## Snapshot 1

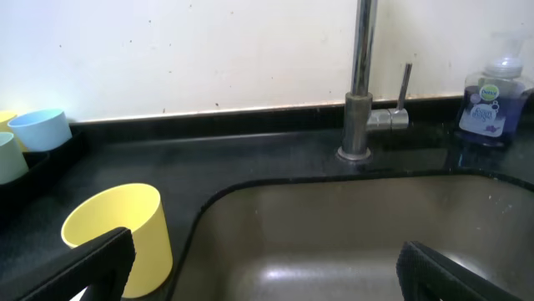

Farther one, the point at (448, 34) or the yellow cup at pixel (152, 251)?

the point at (448, 34)

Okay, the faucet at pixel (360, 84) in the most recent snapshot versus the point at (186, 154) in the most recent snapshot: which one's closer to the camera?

the faucet at pixel (360, 84) in the most recent snapshot

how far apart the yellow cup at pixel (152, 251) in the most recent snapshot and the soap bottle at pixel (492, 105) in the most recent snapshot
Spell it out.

forty-nine centimetres

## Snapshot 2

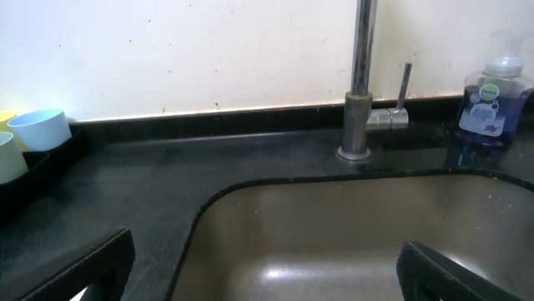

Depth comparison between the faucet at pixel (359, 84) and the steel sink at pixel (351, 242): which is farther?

the steel sink

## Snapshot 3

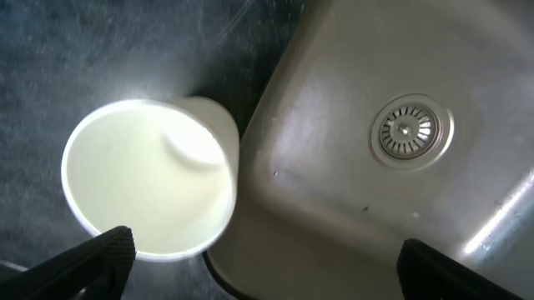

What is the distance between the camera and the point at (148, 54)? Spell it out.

eighteen centimetres

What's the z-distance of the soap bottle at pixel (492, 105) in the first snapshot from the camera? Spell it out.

forty centimetres

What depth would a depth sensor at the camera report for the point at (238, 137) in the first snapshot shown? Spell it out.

fifty centimetres

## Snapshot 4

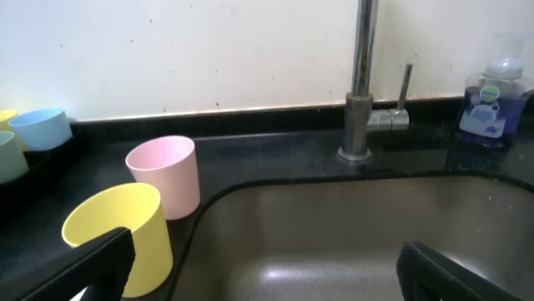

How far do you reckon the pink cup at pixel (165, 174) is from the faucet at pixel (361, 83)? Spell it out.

twenty-eight centimetres

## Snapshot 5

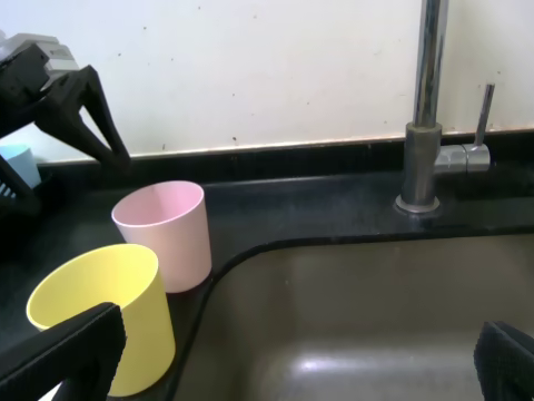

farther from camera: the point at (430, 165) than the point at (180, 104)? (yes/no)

no

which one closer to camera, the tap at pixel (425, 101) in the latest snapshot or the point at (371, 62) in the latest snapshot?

the tap at pixel (425, 101) in the latest snapshot

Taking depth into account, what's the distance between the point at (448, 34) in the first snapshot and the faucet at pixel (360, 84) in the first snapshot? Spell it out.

twenty centimetres

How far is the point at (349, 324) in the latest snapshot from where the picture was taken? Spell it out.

forty-three centimetres

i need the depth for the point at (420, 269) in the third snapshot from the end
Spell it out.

nine centimetres

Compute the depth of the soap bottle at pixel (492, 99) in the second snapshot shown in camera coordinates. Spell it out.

forty centimetres

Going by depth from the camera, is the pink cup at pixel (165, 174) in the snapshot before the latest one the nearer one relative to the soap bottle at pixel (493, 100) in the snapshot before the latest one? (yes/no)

yes

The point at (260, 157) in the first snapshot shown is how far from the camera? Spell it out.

forty-four centimetres

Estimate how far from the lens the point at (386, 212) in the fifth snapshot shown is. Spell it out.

forty-one centimetres

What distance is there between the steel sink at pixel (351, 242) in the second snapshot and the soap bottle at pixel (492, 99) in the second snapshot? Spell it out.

thirty centimetres

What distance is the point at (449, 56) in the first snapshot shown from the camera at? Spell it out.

forty-five centimetres

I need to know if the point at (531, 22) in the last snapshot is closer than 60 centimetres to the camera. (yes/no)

yes

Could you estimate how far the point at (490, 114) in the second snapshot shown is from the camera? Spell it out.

forty-one centimetres

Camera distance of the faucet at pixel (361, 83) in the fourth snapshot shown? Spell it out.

thirty-seven centimetres

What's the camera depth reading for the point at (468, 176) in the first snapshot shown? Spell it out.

thirty-eight centimetres

